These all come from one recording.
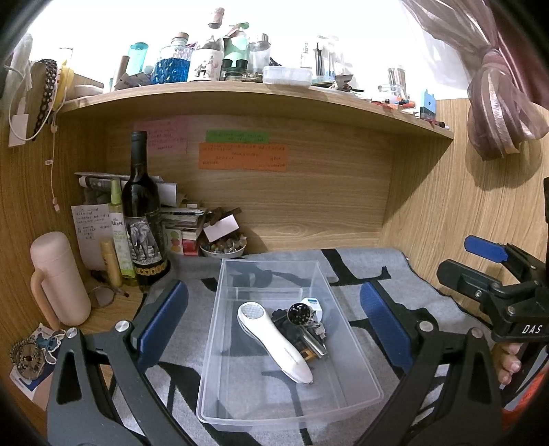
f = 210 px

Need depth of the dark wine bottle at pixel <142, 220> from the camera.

Its depth is about 285 millimetres.

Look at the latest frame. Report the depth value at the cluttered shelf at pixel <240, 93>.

Maybe 241 millimetres.

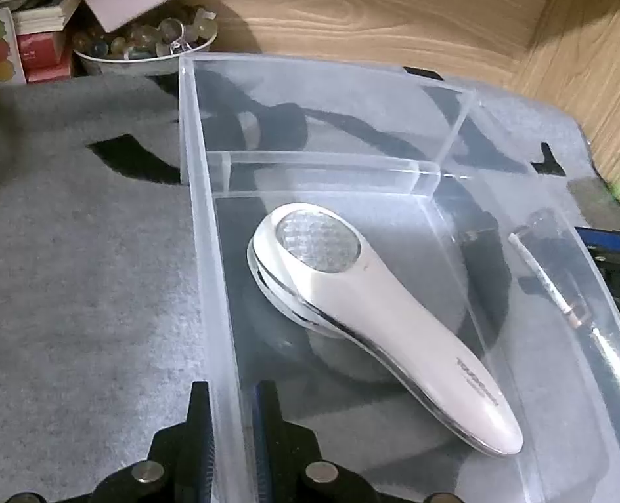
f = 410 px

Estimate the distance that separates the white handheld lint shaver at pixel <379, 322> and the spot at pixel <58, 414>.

Roughly 128 millimetres in a straight line.

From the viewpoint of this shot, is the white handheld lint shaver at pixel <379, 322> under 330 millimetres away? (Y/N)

Y.

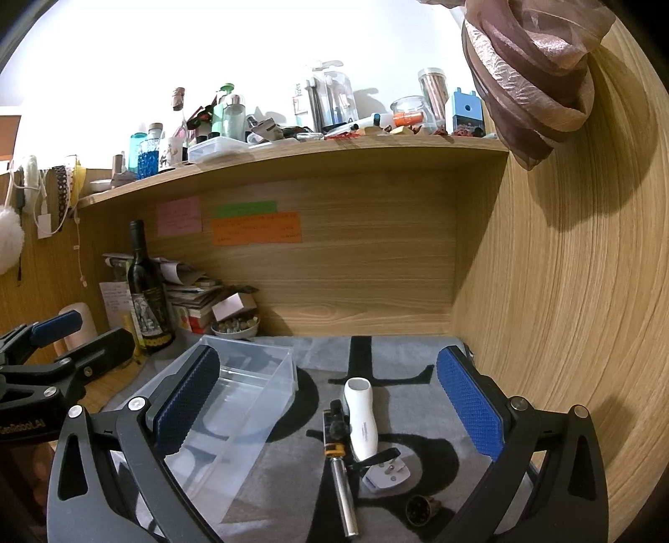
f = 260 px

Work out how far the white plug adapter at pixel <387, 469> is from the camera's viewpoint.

Looks like 196 millimetres.

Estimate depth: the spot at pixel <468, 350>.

Roughly 387 millimetres.

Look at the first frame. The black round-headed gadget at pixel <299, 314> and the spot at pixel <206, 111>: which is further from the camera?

The spot at pixel <206, 111> is more distant.

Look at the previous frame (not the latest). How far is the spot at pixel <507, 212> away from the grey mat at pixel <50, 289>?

Straight line: 225 millimetres.

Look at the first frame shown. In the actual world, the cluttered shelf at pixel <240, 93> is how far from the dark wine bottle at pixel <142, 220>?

Around 237 millimetres, point to point.

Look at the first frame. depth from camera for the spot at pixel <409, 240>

Its depth is about 475 millimetres.

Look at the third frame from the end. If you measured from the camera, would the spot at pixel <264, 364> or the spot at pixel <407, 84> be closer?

The closer one is the spot at pixel <264, 364>.

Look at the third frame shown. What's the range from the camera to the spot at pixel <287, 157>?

Roughly 284 millimetres.

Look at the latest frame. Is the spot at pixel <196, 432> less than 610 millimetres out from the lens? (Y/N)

Y.

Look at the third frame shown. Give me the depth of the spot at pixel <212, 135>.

Its depth is about 367 millimetres.

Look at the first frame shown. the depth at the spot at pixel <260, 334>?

Estimated at 248 millimetres.

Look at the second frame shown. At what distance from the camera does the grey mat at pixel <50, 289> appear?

Roughly 152 millimetres.

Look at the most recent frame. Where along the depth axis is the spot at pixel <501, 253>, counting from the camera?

The depth is 294 millimetres.

